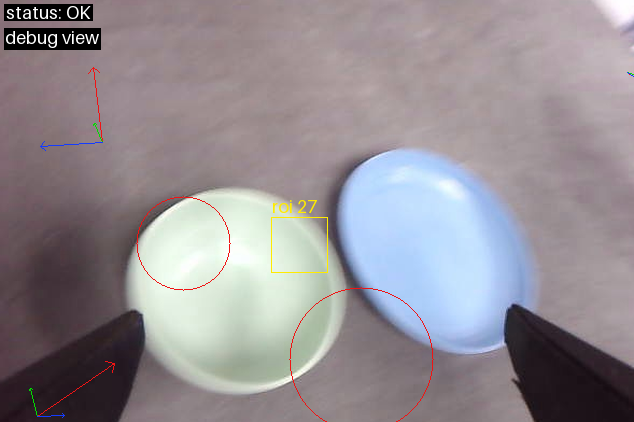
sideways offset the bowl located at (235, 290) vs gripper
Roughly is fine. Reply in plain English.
Probably 7 cm left.
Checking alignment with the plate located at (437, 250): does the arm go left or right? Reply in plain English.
right
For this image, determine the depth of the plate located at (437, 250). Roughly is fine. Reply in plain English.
47 cm from the camera.
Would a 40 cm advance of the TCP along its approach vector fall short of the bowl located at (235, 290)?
Nope
